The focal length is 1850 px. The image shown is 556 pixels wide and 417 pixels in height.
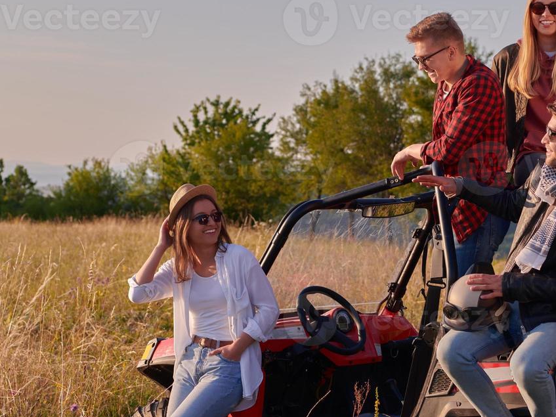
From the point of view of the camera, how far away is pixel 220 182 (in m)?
70.0

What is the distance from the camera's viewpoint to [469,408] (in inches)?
284

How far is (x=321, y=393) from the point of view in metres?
9.73

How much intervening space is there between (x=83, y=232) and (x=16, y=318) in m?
21.1

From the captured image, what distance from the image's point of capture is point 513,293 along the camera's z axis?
6.95m

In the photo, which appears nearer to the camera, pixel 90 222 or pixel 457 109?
pixel 457 109

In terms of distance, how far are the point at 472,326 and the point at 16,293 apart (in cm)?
1111

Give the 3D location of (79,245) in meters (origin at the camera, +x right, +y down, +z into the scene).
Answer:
(-2.95, 0.56, 27.62)

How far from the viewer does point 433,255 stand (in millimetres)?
8605

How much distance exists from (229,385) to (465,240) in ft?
4.26

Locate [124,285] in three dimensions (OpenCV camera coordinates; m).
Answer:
(-1.69, 0.84, 20.41)

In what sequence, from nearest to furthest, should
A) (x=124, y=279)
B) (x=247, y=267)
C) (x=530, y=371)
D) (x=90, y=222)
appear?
(x=530, y=371), (x=247, y=267), (x=124, y=279), (x=90, y=222)

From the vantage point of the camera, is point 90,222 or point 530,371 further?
point 90,222

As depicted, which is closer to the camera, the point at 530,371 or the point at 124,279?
the point at 530,371

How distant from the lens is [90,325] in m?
15.8

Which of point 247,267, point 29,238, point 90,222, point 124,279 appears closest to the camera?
point 247,267

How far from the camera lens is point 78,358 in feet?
43.0

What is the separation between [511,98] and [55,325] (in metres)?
6.80

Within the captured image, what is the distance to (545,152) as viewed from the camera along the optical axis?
937 centimetres

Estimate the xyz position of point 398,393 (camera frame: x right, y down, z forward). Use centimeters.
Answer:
(66, 101, 1003)

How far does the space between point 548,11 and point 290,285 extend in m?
2.11

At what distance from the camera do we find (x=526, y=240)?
731 centimetres

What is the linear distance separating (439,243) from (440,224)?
77 cm
